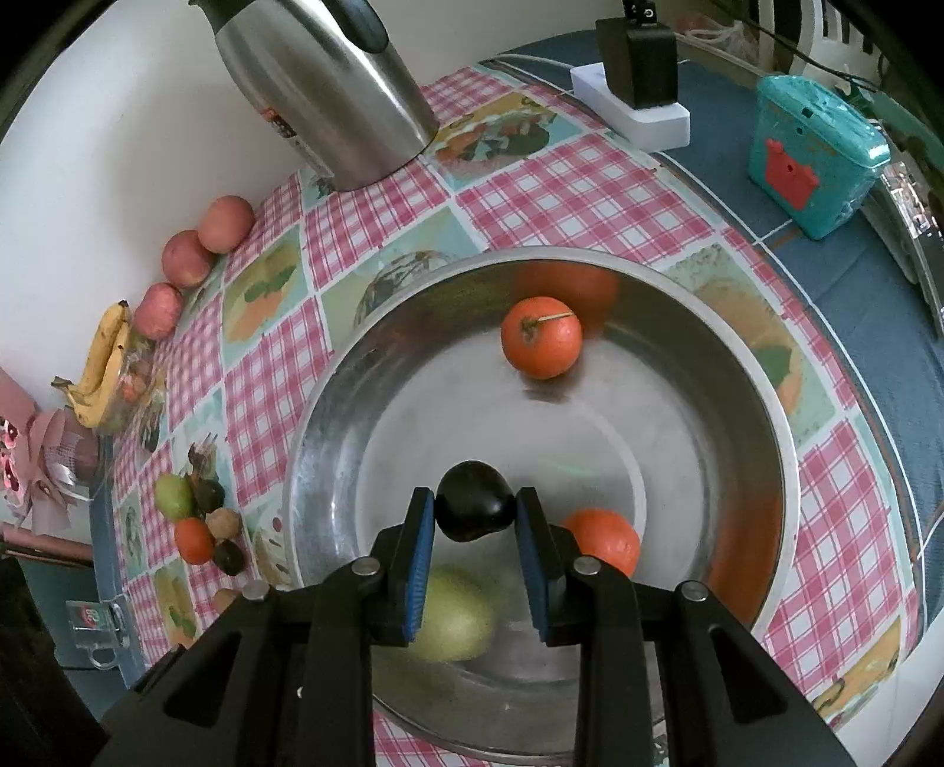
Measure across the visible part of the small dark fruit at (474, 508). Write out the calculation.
Physical size: about 2.6 cm
Opposite edges: (458, 463), (484, 534)
Size in the image = sqrt((484 - 458)^2 + (534 - 463)^2) = 76 px
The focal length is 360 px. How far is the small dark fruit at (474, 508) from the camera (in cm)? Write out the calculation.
Distance from the camera = focal length * physical size / size in the image = 360 * 2.6 / 76 = 12.3 cm
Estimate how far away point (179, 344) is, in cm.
32.6
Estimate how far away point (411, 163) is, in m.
0.26
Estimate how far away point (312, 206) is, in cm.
29.1
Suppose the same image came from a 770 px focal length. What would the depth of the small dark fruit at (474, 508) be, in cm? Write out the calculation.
Distance from the camera = focal length * physical size / size in the image = 770 * 2.6 / 76 = 26.3 cm
